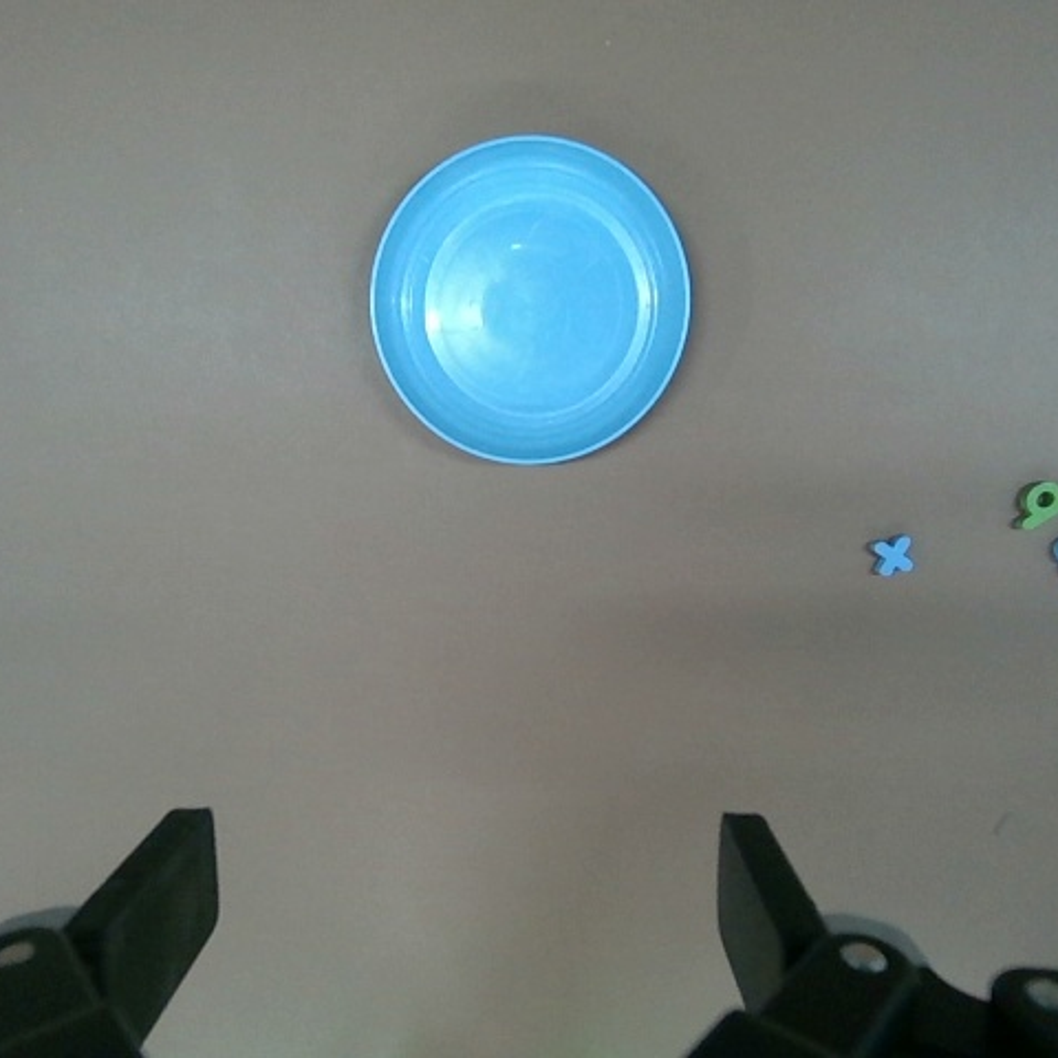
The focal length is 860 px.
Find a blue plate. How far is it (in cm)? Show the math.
Pixel: (532, 300)
Edges: (530, 135), (530, 463)
Span in pixels = 463 - 135 = 328 px
Real span ≈ 19.8 cm
Distance from the camera = focal length · real span / span in pixels = 860 · 19.8 / 328 = 51.9 cm
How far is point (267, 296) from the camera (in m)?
0.553
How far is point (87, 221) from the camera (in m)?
0.547
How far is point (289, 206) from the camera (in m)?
0.543
